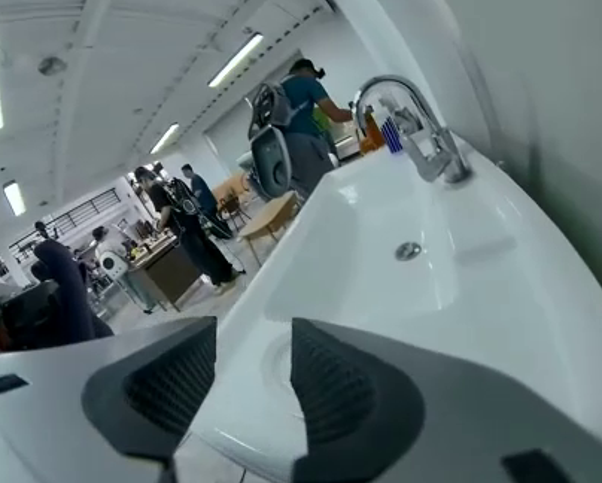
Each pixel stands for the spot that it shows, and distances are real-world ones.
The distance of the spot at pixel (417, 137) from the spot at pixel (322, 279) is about sixty-four centimetres.
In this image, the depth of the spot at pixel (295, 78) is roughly one hundred thirty-one centimetres.
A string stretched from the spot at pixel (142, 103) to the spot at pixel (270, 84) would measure three hundred twelve centimetres.
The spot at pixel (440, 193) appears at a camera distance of forty-four centimetres.
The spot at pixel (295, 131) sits one hundred thirty-three centimetres from the camera.
